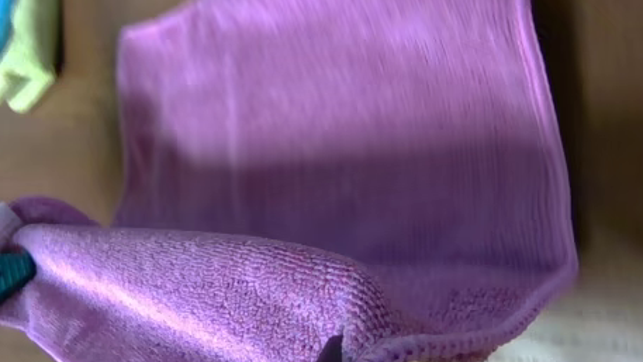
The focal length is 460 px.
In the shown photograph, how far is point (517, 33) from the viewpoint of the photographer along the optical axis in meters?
0.136

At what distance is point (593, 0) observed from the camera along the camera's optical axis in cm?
12.4

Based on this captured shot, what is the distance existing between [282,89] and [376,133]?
0.061m

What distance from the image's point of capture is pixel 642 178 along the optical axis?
0.373 ft

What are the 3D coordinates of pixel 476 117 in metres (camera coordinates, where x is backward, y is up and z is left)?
(-0.147, 0.021, -0.051)

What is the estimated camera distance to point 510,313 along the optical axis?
0.387 feet

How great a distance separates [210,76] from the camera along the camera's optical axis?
26.0cm

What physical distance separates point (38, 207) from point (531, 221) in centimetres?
28.0

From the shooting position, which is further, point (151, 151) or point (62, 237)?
point (151, 151)

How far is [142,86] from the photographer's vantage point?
12.55 inches

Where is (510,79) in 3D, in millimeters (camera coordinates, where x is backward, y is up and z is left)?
(-138, 31, -58)

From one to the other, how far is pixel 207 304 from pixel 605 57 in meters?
0.148

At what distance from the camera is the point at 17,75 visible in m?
0.492

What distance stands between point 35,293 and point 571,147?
0.870 feet

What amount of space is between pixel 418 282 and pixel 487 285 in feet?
0.079

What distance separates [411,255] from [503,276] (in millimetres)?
36

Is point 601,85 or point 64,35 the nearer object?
point 601,85

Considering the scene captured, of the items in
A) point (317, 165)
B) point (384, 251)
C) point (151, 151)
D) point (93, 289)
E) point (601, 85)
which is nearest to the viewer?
point (601, 85)

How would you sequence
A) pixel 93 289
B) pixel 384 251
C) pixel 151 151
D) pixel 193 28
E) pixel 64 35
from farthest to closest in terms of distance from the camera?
pixel 64 35, pixel 151 151, pixel 193 28, pixel 93 289, pixel 384 251

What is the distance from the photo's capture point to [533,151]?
133 mm

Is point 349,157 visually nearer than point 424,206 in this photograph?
No

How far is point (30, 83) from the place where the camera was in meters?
0.507

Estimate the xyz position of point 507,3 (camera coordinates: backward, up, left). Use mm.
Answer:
(-139, 55, -57)
